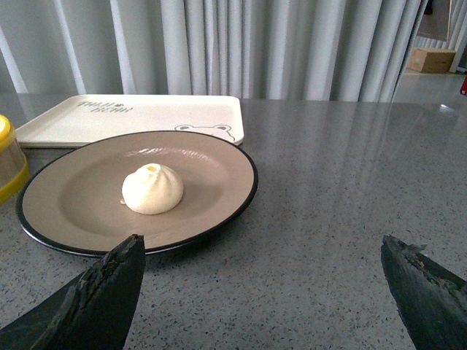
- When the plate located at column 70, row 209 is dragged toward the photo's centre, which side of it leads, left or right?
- right
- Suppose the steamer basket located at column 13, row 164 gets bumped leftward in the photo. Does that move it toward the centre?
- no
